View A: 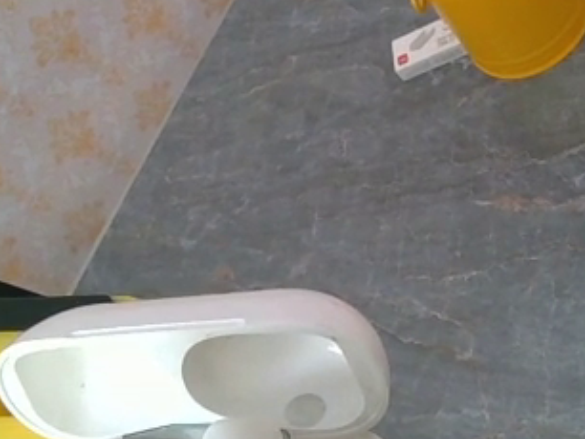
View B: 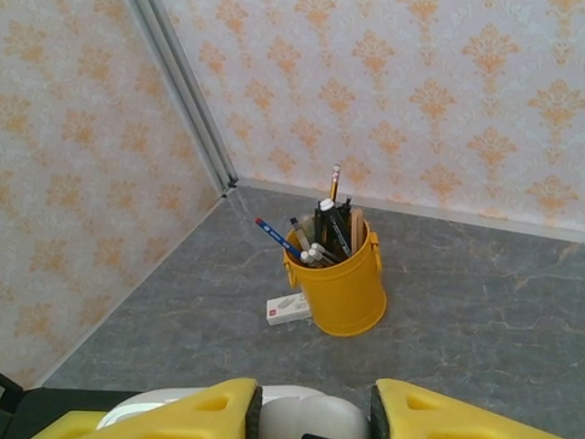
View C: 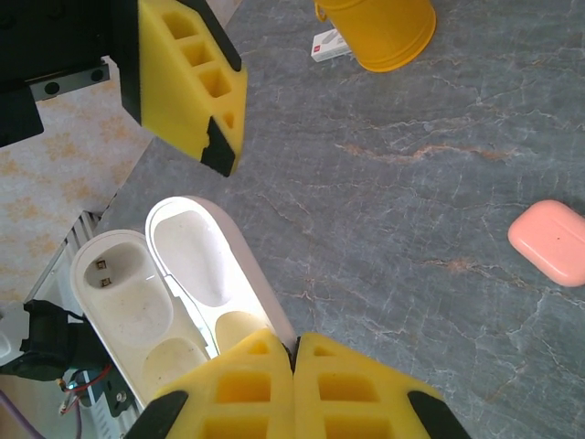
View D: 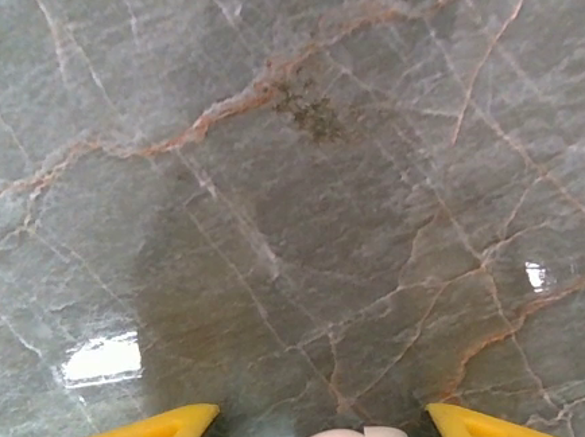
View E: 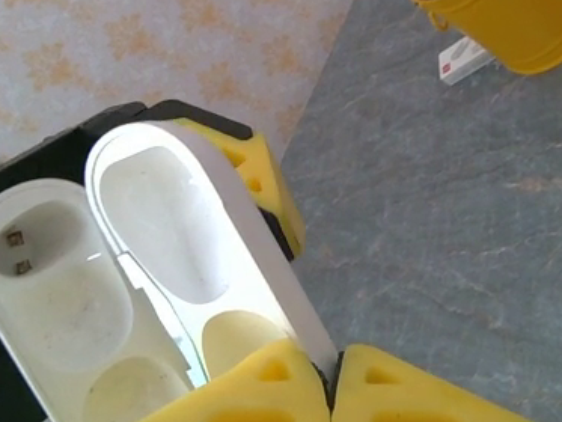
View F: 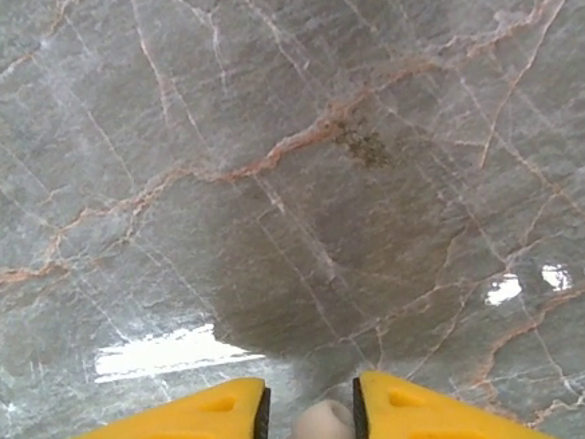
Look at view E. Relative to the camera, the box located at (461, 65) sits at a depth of 0.492 meters.
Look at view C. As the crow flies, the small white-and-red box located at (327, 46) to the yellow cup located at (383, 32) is 0.106 meters.
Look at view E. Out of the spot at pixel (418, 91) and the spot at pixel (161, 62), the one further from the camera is the spot at pixel (161, 62).
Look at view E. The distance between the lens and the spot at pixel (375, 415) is 0.070 meters.
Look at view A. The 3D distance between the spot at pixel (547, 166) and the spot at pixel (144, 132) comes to 0.476 meters.
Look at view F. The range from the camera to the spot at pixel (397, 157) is 0.091 meters.
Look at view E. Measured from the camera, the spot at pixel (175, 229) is 0.099 meters away.
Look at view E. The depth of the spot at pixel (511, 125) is 0.443 meters.
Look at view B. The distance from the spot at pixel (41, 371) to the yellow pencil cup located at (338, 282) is 0.500 meters.
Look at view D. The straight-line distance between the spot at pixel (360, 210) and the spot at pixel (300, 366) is 0.030 meters.
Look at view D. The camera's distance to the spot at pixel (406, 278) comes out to 0.082 meters.
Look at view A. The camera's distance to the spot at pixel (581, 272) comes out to 0.418 meters.
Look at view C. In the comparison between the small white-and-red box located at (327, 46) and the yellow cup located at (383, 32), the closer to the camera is the yellow cup.
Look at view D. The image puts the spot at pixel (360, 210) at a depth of 0.079 meters.
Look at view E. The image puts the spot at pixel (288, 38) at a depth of 0.790 meters.
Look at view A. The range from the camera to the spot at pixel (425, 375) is 0.456 meters.
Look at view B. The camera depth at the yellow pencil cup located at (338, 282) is 0.488 meters.
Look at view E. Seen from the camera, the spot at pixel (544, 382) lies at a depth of 0.356 meters.
